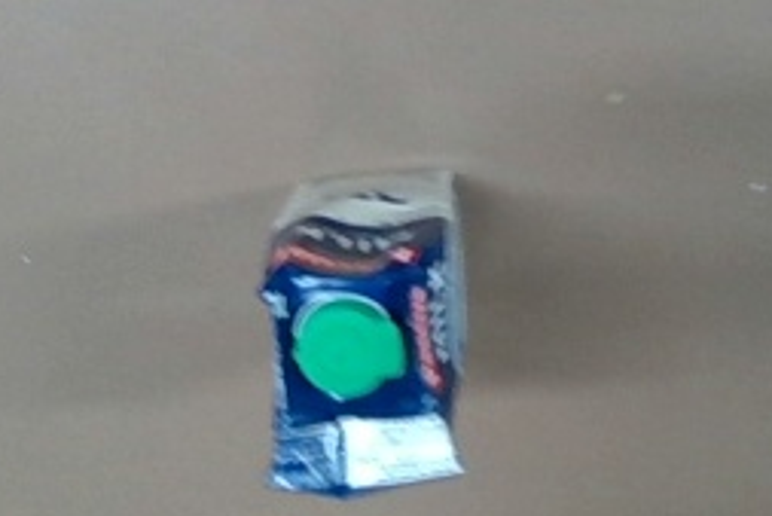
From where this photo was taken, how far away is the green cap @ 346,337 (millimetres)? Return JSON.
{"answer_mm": 391}

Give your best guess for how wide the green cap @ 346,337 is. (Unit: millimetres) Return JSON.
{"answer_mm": 37}

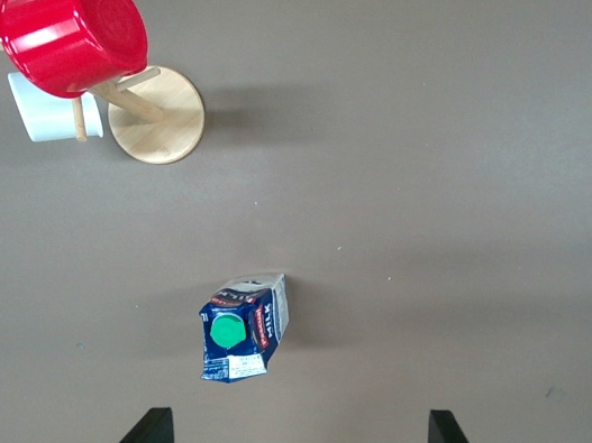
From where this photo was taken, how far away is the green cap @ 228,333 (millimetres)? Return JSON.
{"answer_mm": 427}

